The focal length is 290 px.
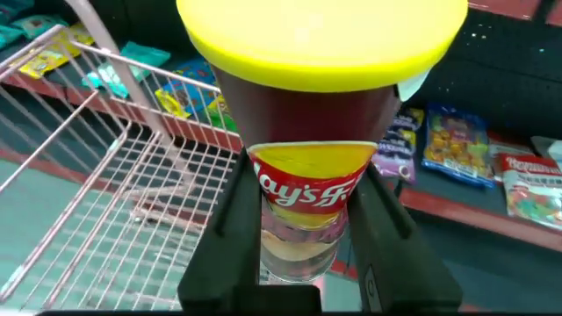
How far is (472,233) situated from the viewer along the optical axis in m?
1.034

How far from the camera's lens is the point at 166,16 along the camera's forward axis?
2.640ft

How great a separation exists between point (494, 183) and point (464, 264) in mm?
476

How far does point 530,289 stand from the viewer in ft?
3.139

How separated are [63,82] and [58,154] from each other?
457mm

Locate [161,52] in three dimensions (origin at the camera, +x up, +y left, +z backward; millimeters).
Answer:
(316, 344, -815)

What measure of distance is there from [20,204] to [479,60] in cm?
150.5

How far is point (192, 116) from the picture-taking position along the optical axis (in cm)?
68.8

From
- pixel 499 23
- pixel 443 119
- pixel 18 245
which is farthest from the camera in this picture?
pixel 18 245

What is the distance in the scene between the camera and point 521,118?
76.4 centimetres

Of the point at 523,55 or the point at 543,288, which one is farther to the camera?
the point at 543,288

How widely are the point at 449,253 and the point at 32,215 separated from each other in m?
1.470

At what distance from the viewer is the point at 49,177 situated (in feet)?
3.584

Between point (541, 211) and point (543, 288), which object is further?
point (543, 288)

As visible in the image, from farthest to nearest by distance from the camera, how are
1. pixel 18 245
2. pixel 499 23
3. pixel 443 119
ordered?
pixel 18 245 → pixel 443 119 → pixel 499 23

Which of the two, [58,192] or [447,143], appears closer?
[447,143]

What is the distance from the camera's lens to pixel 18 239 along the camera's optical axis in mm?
972

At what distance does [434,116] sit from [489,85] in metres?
0.146

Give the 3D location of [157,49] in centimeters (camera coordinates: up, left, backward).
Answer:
(35.5, 38.7, -89.2)

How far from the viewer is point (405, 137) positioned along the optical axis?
2.337ft

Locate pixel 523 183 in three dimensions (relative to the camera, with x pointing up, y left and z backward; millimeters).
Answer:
(-43, -536, -637)

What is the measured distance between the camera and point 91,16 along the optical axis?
0.432 metres

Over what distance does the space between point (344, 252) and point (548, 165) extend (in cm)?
57.7
